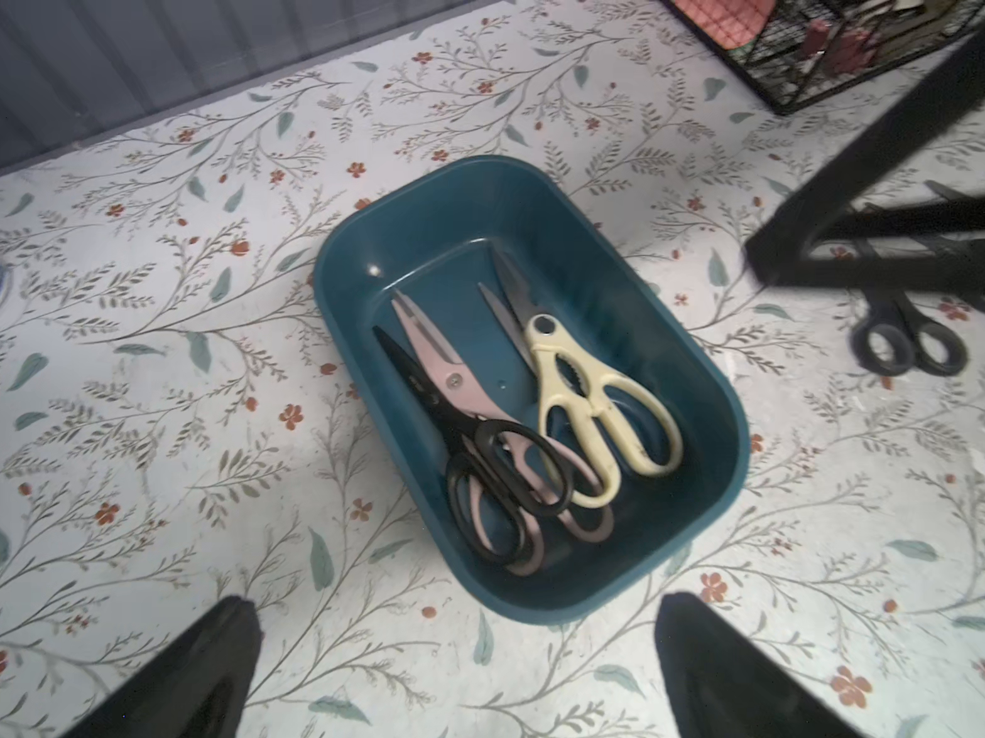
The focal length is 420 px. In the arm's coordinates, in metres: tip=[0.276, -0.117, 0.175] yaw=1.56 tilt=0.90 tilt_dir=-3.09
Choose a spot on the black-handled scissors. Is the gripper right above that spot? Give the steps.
Black-handled scissors: pixel (475, 443)
Spot straight below the gripper: (470, 598)
Gap right in the image ≈ 0.004 m
Gap up in the image ≈ 0.076 m
Image right, in the arm's axes = (cos(yaw), sin(yaw)) = (cos(1.56), sin(1.56)) = (0.011, 1.000)
Image up, in the arm's axes = (-sin(yaw), cos(yaw)) = (-1.000, 0.011)
Move = gap right · image right + gap up · image up = 0.004 · (0.011, 1.000) + 0.076 · (-1.000, 0.011) = (-0.076, 0.005) m
Target = tip + move = (0.276, -0.117) + (-0.076, 0.005) = (0.200, -0.112) m
Distance to move = √((-0.076)² + 0.005²) = 0.076 m
Lined up (within 0.02 m)? 0.076 ≥ 0.02, so no
